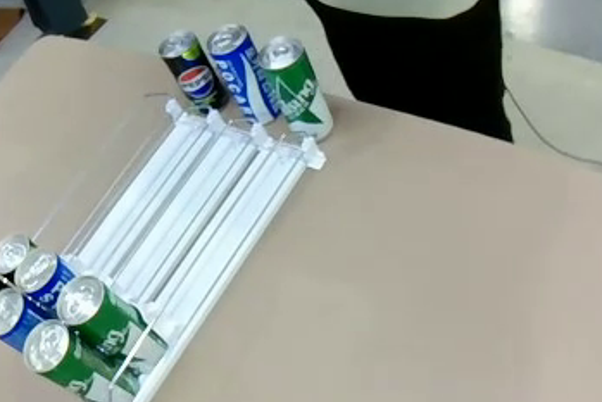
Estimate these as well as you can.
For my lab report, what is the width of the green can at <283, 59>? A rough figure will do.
It measures about 0.05 m.
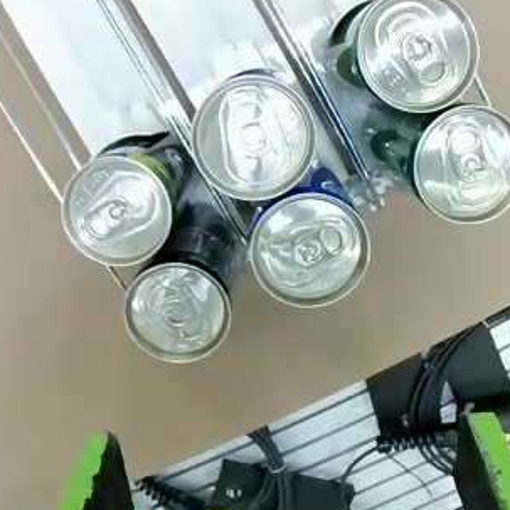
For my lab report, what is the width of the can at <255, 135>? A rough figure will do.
It measures about 0.05 m.
